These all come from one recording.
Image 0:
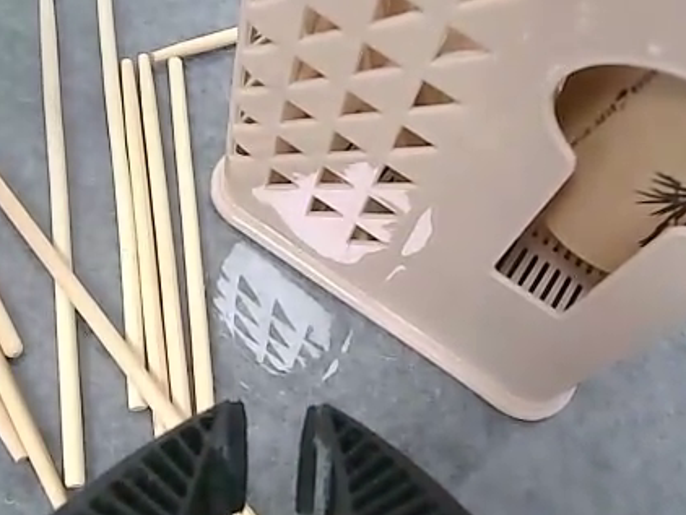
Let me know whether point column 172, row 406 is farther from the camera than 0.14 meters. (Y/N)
Y
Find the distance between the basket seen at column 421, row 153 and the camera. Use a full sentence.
The camera's distance to the basket seen at column 421, row 153 comes out to 0.183 meters.
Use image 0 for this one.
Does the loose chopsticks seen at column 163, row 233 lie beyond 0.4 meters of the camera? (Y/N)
N
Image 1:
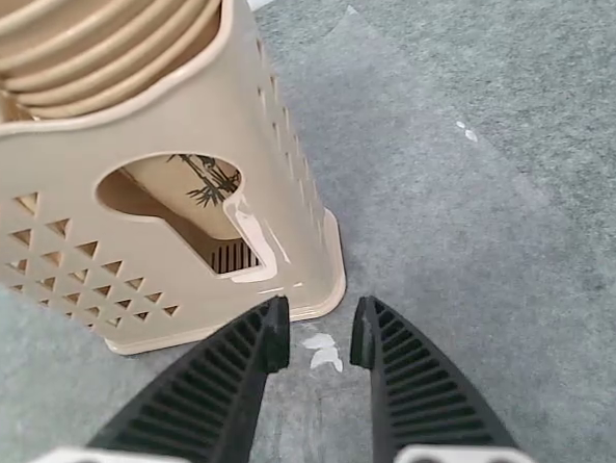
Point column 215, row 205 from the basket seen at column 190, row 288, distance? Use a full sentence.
In the real scene, point column 215, row 205 and the basket seen at column 190, row 288 are separated by 0.050 meters, point to point.
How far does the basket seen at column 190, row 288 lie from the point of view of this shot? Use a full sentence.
The basket seen at column 190, row 288 lies at roughly 0.213 meters from the camera.
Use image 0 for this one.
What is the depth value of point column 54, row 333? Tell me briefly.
Point column 54, row 333 is at a depth of 0.224 meters.
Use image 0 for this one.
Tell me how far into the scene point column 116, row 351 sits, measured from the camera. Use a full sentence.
The camera is separated from point column 116, row 351 by 0.221 meters.
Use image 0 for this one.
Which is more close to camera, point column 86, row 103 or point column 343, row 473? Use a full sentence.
Between point column 86, row 103 and point column 343, row 473, the one closer to the camera is point column 343, row 473.
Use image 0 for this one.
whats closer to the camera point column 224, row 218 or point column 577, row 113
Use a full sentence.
Between point column 224, row 218 and point column 577, row 113, the one closer to the camera is point column 577, row 113.
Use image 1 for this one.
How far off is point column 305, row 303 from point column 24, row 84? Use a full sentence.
The straight-line distance between point column 24, row 84 and point column 305, row 303 is 0.155 meters.
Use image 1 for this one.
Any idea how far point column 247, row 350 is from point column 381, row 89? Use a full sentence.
From point column 247, row 350 to point column 381, row 89 it is 0.275 meters.
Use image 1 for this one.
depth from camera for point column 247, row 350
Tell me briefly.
The camera depth at point column 247, row 350 is 0.111 meters.
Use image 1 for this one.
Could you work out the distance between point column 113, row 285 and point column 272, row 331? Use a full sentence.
The direct distance between point column 113, row 285 and point column 272, row 331 works out to 0.116 meters.
